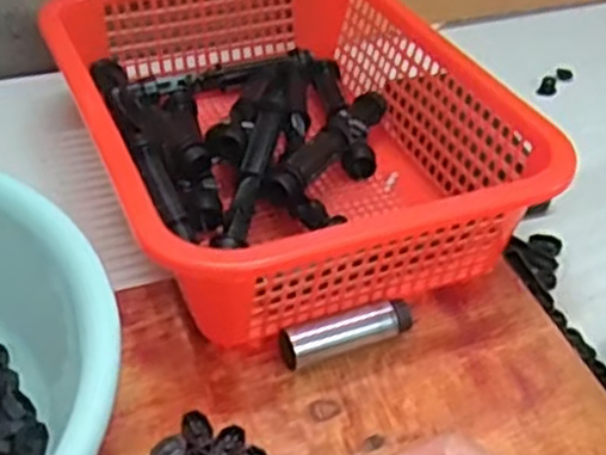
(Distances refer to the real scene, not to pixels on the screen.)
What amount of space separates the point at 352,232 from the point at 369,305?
0.193 feet

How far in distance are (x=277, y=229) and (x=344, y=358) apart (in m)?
0.109

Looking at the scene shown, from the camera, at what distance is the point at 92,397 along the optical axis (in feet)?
1.126

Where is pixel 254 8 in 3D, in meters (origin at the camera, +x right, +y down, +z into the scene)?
(-0.039, -0.176, 0.694)

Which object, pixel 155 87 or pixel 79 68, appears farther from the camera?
pixel 155 87

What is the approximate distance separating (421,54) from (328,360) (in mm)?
237

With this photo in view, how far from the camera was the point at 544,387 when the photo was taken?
481 mm

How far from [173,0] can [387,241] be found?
1.012 ft

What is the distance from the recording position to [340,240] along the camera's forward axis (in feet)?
1.483

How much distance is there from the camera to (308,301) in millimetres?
474

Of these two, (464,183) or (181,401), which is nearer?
(181,401)

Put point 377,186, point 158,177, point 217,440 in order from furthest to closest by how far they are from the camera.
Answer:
point 377,186, point 158,177, point 217,440

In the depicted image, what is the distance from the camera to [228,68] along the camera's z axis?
689 mm

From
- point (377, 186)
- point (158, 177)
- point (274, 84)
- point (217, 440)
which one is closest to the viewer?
point (217, 440)

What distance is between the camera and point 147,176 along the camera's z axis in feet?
1.761

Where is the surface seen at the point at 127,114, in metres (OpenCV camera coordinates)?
(-0.124, -0.080, 0.604)

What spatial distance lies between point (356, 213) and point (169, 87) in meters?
0.184

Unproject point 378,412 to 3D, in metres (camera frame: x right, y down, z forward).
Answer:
(0.040, 0.098, 0.459)

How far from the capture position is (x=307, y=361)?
482 mm

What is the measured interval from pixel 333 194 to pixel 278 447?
21.1 centimetres

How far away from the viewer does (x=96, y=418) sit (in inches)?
13.33

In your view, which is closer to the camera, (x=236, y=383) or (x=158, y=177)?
(x=236, y=383)

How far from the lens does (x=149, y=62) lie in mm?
671
